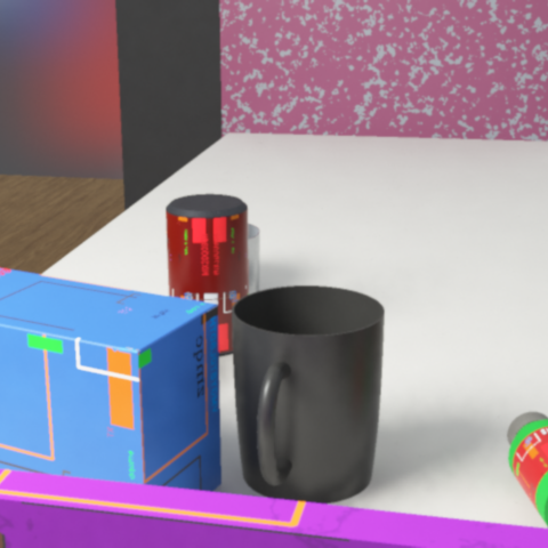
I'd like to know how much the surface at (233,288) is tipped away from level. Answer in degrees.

90°

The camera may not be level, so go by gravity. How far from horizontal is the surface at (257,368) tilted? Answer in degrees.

89°

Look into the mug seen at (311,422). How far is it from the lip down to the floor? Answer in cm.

10.8 cm

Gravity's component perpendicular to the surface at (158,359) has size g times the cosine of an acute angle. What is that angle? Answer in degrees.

90°

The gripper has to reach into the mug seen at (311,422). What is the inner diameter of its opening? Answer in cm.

9.0 cm

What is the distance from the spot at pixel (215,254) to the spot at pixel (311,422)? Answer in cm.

25.0 cm

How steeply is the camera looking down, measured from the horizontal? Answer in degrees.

18°

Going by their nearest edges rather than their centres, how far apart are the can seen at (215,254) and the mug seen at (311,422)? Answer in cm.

15.8 cm

